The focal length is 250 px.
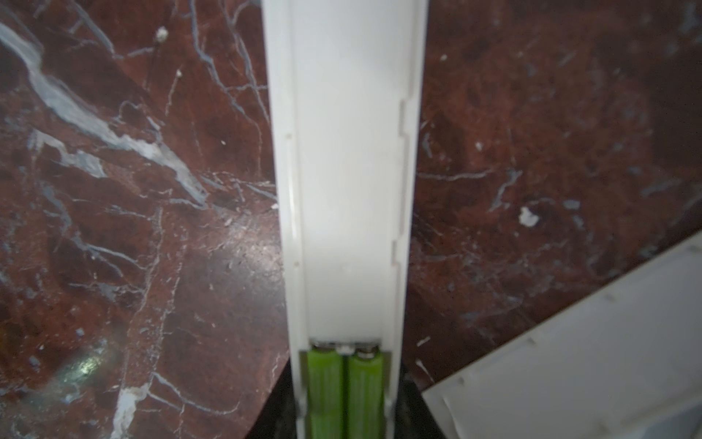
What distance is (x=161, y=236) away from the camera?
0.103 meters

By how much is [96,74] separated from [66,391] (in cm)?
14.9

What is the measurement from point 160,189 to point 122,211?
21 mm

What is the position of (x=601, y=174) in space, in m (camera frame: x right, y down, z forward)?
(0.079, -0.013, 0.075)

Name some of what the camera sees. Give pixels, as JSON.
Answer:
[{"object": "remote control", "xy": [341, 171]}]

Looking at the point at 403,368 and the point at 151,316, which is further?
the point at 151,316

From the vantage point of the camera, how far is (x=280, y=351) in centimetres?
10.4

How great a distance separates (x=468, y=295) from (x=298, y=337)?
2.42 inches

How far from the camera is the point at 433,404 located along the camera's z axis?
9.8 centimetres

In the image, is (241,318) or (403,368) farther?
(241,318)

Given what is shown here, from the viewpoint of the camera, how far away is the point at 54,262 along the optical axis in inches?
4.48

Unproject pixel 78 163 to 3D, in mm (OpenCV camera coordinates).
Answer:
(-109, -23, 102)

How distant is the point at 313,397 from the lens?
7.0 centimetres

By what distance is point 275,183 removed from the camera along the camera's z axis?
9.1 cm

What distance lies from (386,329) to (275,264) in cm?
5.2

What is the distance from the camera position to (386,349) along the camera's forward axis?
0.065 metres

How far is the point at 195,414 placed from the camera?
118 mm
